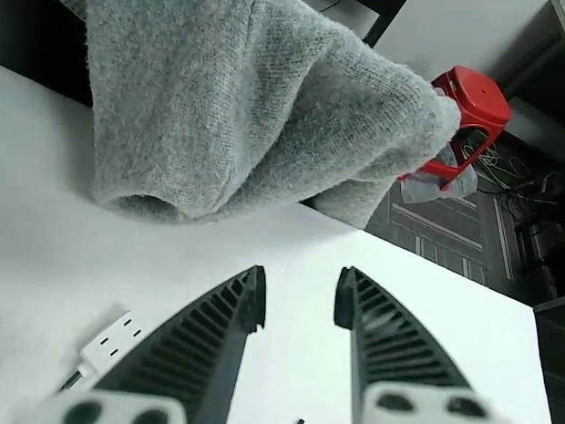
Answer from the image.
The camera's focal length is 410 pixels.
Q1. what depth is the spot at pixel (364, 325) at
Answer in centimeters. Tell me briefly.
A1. 10.2 centimetres, roughly.

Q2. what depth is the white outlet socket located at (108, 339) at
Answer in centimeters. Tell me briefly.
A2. 35.2 centimetres, roughly.

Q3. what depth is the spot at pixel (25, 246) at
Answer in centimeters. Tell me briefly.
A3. 36.8 centimetres, roughly.

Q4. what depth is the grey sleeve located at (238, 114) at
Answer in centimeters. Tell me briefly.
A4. 26.3 centimetres, roughly.

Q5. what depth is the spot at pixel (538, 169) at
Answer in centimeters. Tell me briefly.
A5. 206.3 centimetres, roughly.

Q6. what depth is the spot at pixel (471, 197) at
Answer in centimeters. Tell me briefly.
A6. 179.9 centimetres, roughly.

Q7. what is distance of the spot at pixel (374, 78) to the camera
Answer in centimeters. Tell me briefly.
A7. Approximately 25.9 centimetres.

